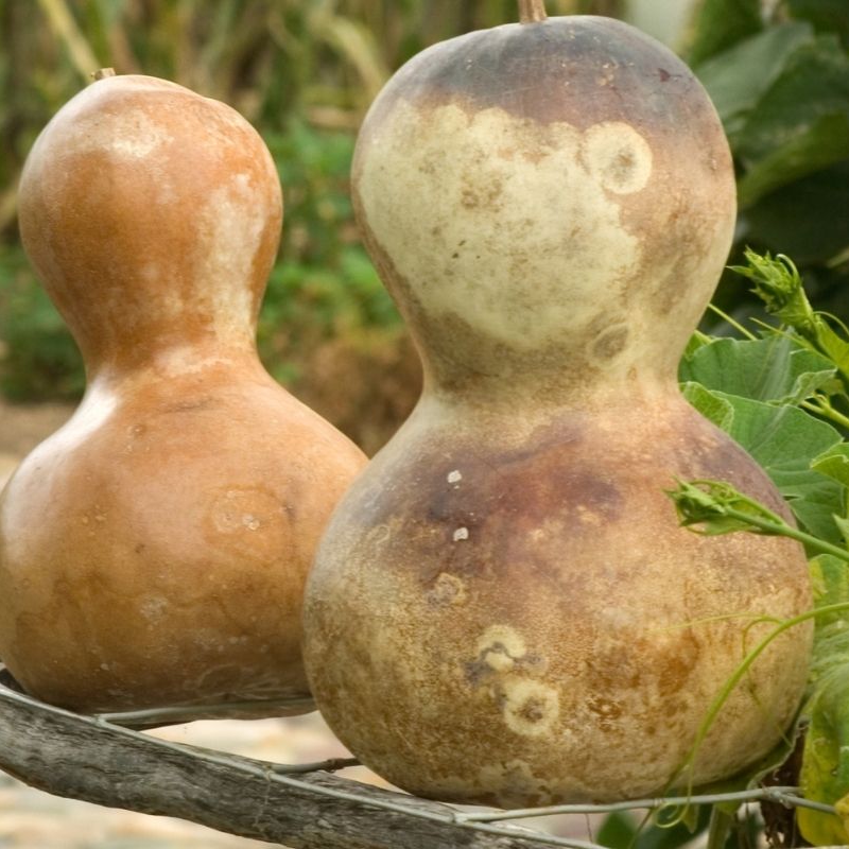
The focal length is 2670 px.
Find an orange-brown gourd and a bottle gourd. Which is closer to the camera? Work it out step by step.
Orange-brown gourd: pixel (157, 422), depth ≈ 121.2 cm
Bottle gourd: pixel (546, 442), depth ≈ 102.7 cm
Depths: 102.7 < 121.2
Closer: bottle gourd
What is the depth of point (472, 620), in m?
0.989
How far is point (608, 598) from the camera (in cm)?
98.0
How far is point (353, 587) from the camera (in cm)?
102.7
